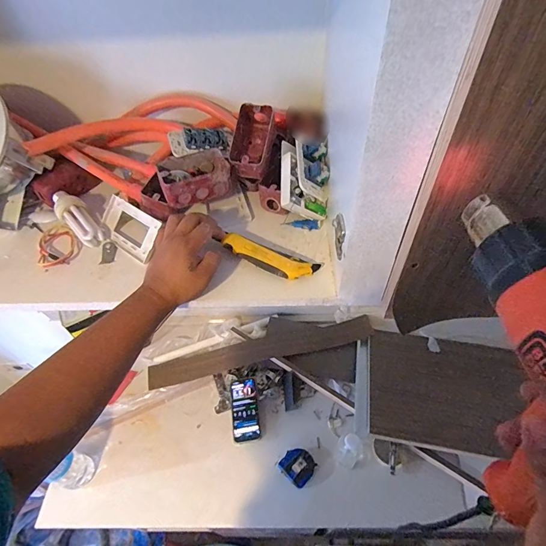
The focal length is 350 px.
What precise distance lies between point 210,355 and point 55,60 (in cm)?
80.8

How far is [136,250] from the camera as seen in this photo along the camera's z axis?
1.824 feet

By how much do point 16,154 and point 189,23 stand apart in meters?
0.50

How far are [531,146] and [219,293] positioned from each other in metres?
0.39

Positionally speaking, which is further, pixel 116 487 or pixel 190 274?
pixel 116 487

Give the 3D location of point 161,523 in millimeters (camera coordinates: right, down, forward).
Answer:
(-268, 602, 849)

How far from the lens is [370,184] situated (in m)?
0.34

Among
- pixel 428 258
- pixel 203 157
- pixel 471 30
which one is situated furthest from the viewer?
pixel 203 157

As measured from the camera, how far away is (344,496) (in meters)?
0.87

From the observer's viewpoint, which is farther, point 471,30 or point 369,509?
point 369,509

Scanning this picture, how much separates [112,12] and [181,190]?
0.47 metres

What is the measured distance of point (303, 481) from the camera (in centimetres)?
85.1

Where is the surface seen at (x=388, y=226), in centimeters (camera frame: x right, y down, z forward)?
(12.5, -5.0, 38.4)

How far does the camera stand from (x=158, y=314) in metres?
0.43

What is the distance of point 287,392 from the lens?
39.70 inches

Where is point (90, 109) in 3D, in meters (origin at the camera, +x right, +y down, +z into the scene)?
(-0.421, -0.377, 0.815)

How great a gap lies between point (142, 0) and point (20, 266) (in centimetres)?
57.3

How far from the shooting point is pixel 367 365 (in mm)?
1028

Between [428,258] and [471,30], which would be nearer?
[471,30]

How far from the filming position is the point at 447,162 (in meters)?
0.30

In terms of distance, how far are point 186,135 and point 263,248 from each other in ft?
0.75

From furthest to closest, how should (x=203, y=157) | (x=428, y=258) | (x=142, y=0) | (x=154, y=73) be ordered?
1. (x=154, y=73)
2. (x=142, y=0)
3. (x=203, y=157)
4. (x=428, y=258)

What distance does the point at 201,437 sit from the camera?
958mm
